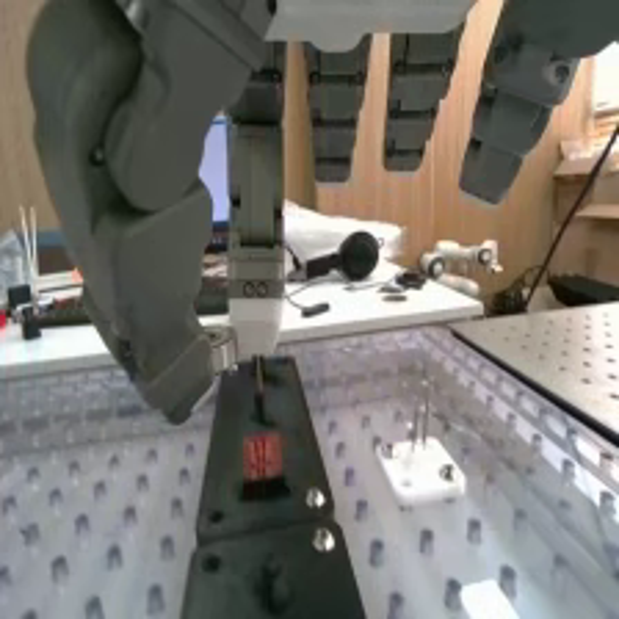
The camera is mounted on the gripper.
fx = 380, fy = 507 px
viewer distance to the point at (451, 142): 103 in.
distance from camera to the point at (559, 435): 9 in.
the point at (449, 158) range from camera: 103 in.
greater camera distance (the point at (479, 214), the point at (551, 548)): The point at (479, 214).
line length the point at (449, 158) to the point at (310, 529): 109 in.
